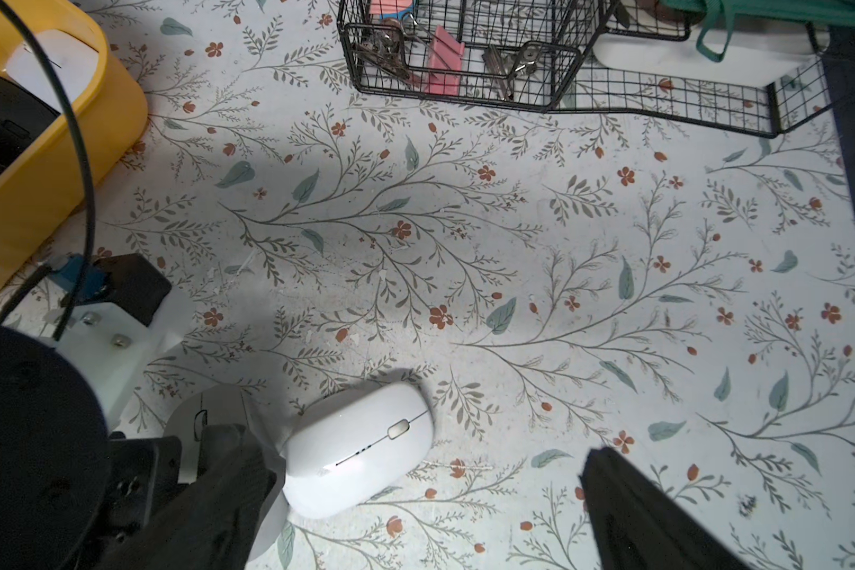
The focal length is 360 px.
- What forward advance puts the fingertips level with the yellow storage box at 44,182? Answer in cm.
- About 19.3 cm.
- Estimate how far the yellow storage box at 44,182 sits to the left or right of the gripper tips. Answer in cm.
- About 28.5 cm to the left, I think.
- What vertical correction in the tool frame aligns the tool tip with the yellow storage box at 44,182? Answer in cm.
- 2.0 cm up in the wrist view.
